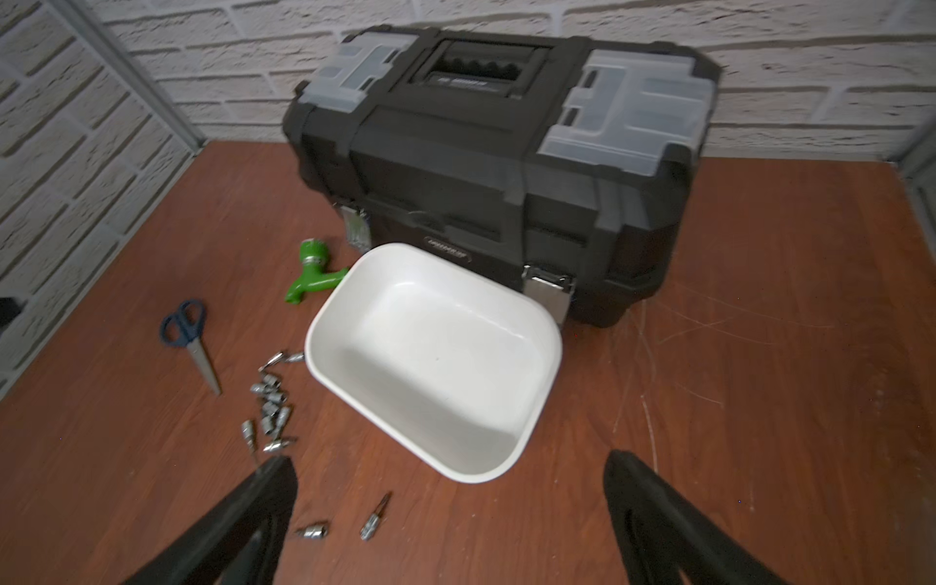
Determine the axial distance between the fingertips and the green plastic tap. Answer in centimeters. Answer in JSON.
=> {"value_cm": 33.5}
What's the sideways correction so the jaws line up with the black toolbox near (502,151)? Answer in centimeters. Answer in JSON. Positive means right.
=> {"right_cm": 3.6}
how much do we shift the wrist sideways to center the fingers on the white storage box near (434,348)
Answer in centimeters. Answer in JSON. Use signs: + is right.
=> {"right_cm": -2.5}
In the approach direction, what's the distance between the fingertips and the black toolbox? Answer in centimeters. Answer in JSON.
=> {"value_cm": 21.1}
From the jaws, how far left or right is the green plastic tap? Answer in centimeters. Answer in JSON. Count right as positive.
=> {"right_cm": -19.1}
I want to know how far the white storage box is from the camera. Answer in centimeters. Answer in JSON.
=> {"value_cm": 37.5}
